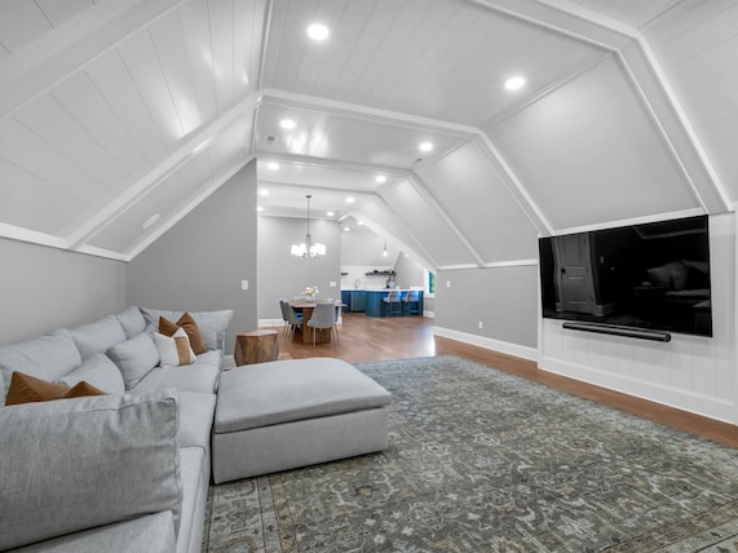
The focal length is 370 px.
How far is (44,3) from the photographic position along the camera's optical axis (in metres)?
1.24

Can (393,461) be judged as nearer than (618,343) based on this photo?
Yes

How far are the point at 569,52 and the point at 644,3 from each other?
533mm

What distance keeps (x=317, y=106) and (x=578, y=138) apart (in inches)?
100

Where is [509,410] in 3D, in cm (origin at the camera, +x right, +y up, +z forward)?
(129, -122, 337)

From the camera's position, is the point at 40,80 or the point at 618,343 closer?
the point at 40,80

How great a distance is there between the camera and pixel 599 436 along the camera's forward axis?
9.23 ft

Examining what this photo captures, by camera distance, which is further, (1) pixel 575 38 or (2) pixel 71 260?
(2) pixel 71 260

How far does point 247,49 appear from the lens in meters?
2.64

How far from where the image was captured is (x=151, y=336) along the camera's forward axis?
3.28m

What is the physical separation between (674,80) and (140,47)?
3472mm

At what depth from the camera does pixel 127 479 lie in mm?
1010

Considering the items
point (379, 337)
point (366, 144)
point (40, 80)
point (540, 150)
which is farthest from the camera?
point (379, 337)

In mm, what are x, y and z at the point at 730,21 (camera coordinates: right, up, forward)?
(2201, 1552, 2229)

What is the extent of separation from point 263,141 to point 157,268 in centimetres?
210

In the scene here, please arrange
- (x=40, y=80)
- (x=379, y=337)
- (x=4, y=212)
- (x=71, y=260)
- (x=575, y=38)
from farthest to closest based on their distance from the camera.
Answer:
(x=379, y=337), (x=71, y=260), (x=575, y=38), (x=4, y=212), (x=40, y=80)

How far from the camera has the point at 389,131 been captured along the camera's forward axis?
431cm

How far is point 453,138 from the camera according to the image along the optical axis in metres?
4.53

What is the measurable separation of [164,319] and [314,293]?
17.9 feet

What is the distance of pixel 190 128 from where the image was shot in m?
2.93

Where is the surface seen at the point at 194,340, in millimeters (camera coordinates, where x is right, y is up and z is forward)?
(-1720, -631, 3702)

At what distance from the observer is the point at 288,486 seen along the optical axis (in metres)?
2.16

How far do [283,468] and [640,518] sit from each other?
1.94 meters
